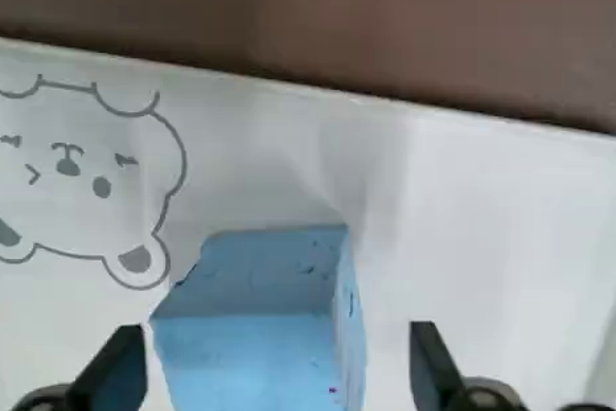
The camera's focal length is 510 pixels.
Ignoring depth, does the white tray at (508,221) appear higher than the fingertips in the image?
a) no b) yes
b)
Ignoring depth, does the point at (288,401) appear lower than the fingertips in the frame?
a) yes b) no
a)
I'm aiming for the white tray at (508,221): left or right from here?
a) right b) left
a)
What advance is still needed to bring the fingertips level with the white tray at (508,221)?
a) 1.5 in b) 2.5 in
a)
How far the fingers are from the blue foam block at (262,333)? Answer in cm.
1.3 cm.
